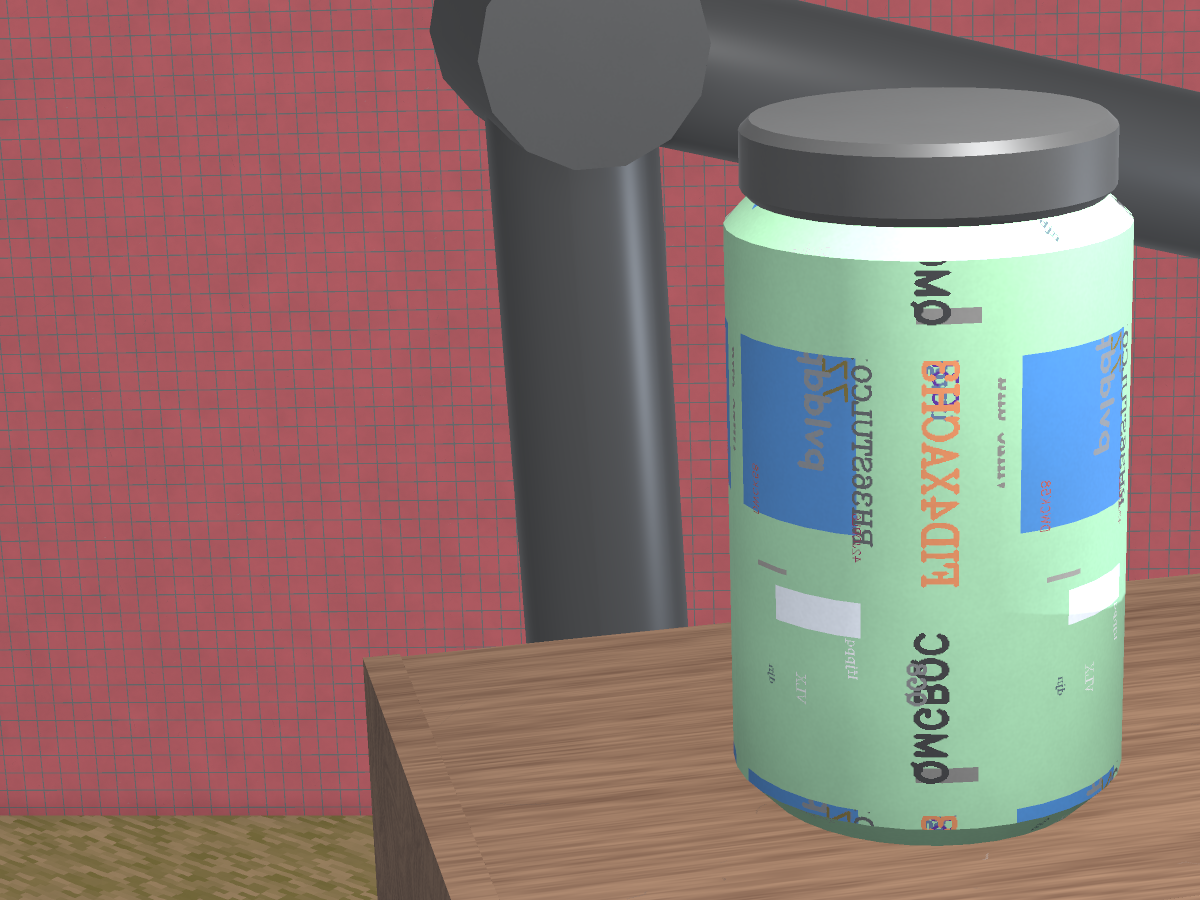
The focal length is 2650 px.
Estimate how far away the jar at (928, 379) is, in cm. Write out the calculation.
Real size ≈ 14.8 cm
Opposite edges: (928, 87), (928, 845)
Apparent size = 845 - 87 = 758 px
Depth = focal length * real size / apparent size = 2650 * 14.8 / 758 = 51.7 cm
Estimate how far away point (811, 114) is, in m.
0.50
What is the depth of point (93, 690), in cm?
412.1
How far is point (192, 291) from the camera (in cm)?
392.9
